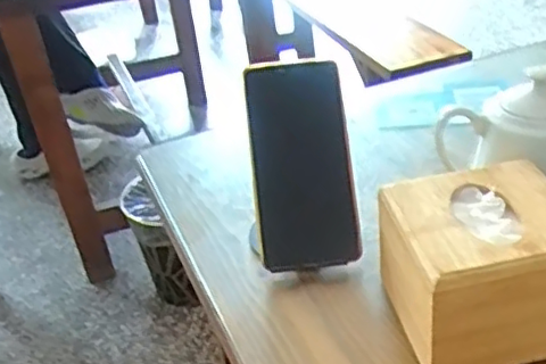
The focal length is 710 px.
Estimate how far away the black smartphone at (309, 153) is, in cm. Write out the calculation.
Opposite edges: (295, 61), (314, 269)
True size across the line of sight ≈ 16.1 cm
Size in the image = √((314 - 295)² + (269 - 61)²) = 209 px
Distance from the camera = focal length × true size / size in the image = 710 × 16.1 / 209 = 54.7 cm
